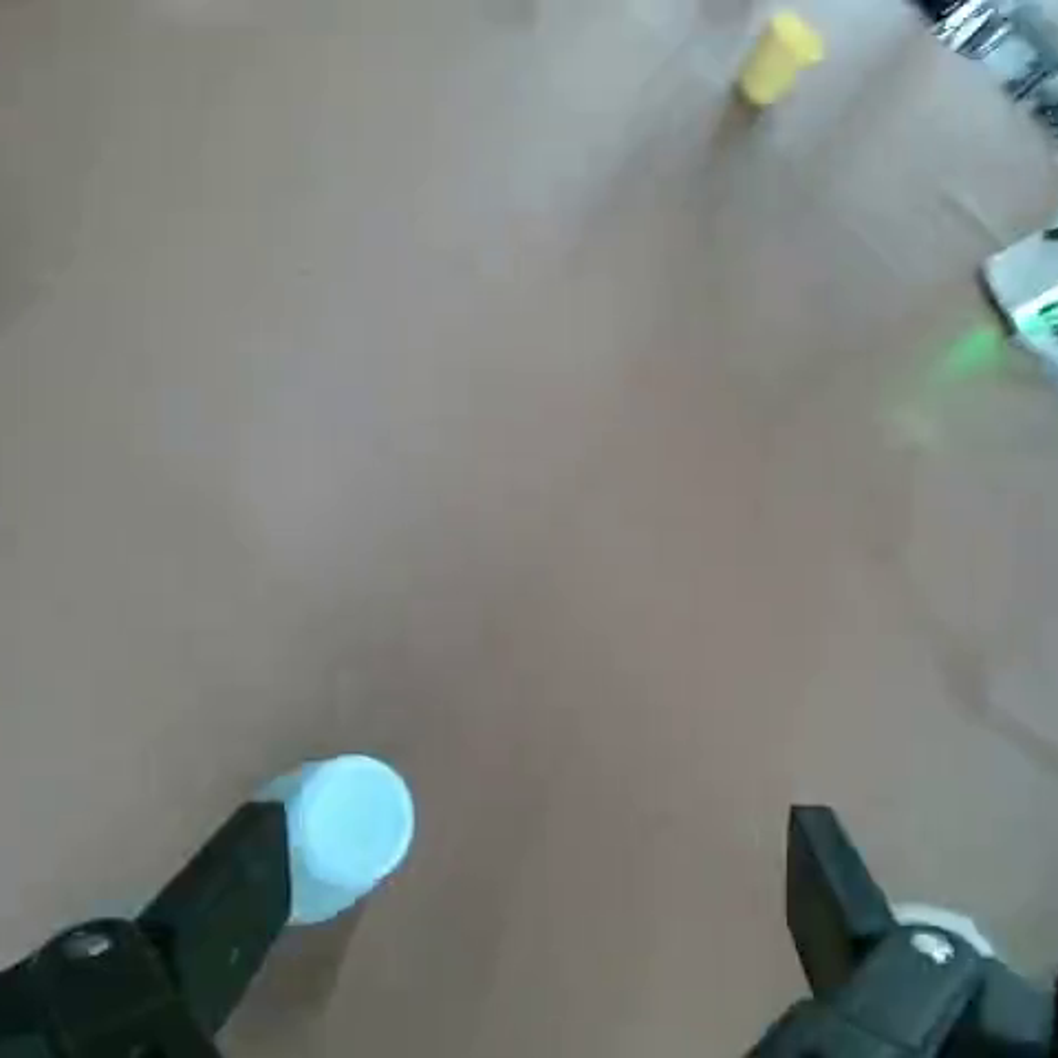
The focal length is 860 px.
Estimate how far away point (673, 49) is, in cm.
100.5
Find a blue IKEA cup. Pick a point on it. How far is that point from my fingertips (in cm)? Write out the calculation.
Where the fingertips would meet: pixel (542, 818), depth ≈ 15.6 cm
Blue IKEA cup: pixel (329, 834), depth ≈ 37.2 cm
Forward = object depth - fingertip depth = 37.2 - 15.6 = 21.6 cm
Right of the fingertips ≈ -10.5 cm
Down from the fingertips ≈ 7.7 cm
Straight-line distance = √(forward² + right² + down²) = √(21.6² + (-10.5)² + 7.7²) = 25.2 cm
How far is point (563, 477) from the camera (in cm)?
64.0
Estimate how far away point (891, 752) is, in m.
0.690
